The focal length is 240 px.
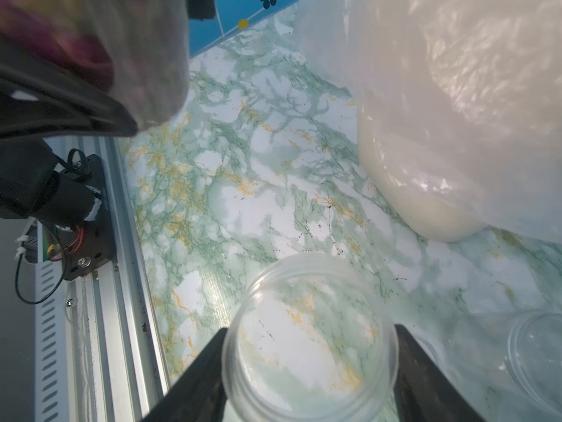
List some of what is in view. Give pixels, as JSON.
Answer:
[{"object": "clear round lid", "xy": [310, 328]}]

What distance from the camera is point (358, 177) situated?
0.324m

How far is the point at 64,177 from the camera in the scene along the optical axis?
344mm

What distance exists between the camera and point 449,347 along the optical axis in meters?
0.232

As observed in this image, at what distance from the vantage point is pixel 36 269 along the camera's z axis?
14.30 inches

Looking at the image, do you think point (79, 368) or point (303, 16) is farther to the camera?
point (79, 368)

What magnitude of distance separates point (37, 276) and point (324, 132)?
452mm

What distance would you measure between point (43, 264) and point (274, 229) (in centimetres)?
33.1

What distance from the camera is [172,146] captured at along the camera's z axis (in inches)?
16.45

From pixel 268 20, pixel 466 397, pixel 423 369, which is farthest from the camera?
pixel 268 20

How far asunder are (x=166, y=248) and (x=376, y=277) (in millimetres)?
283

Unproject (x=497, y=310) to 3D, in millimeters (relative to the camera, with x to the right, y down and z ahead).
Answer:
(231, 99, 233)

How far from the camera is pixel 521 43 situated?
68 millimetres

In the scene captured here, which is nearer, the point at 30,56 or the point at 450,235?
the point at 30,56

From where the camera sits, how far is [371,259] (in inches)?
11.03

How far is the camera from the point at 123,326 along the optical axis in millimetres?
312

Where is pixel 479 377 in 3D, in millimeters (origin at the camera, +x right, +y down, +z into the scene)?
(182, 142, 201)

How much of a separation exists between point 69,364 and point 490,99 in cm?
44.8
